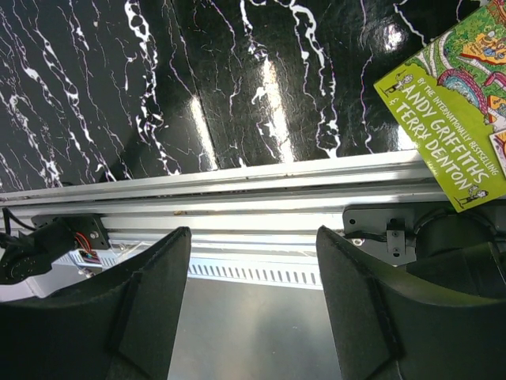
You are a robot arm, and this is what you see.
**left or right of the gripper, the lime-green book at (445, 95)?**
The lime-green book at (445, 95)? right.

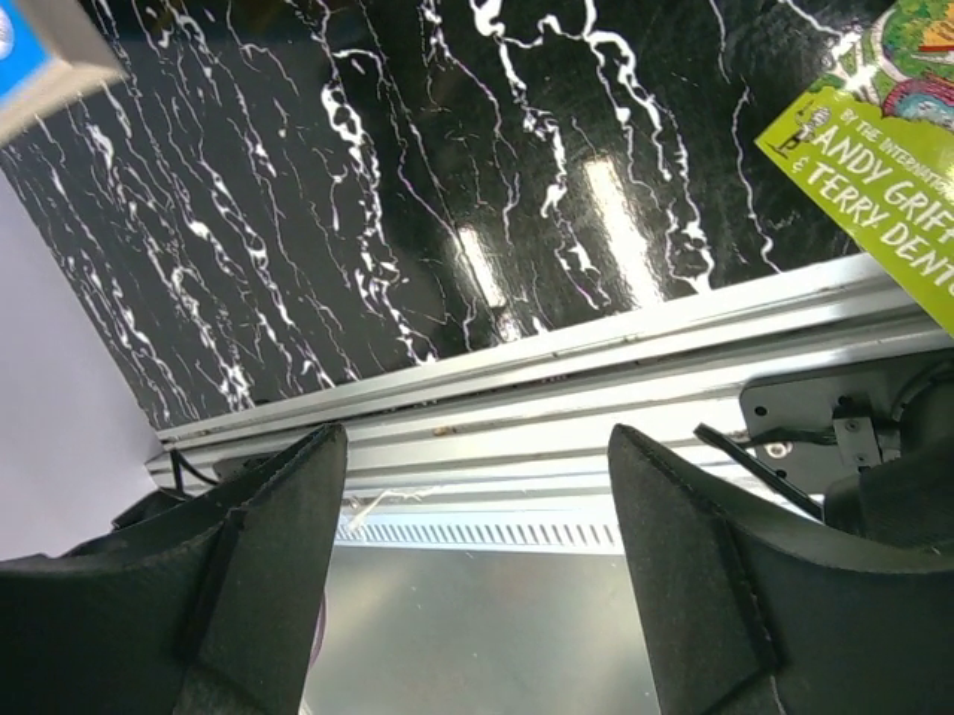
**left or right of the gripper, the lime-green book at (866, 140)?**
The lime-green book at (866, 140)? right.

